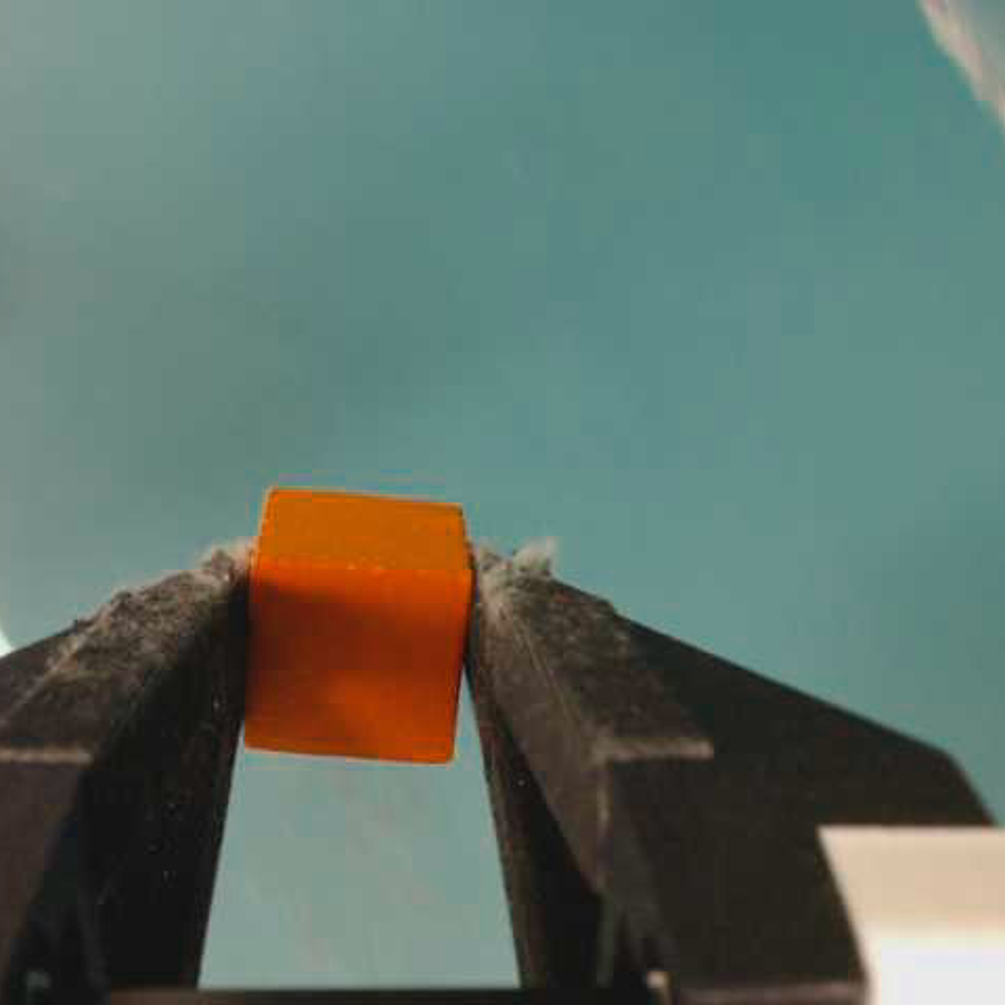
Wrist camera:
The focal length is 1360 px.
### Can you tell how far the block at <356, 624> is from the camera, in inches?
Approximately 5.5in.

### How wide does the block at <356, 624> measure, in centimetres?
Approximately 2.3cm.

